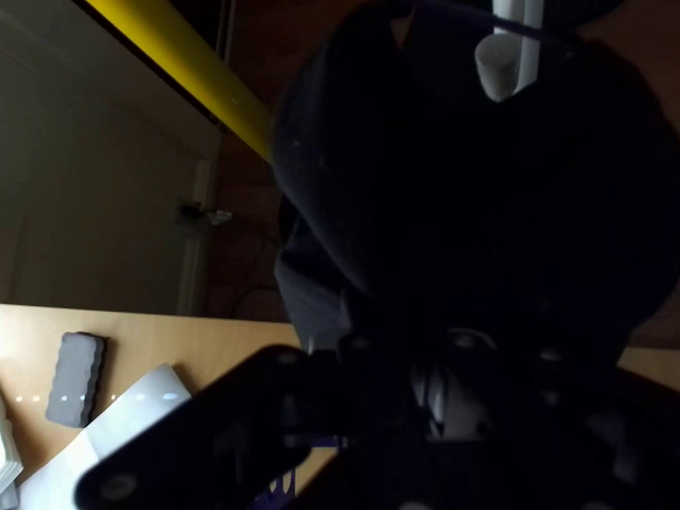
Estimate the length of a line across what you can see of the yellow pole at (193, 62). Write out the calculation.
Actual span ≈ 6.1 cm
Edge pixels: (177, 81), (208, 46)
Span in the image = √((208 - 177)² + (81 - 46)²) = 47 px
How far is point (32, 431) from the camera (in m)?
0.633
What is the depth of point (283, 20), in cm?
152.6
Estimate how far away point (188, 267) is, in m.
1.389
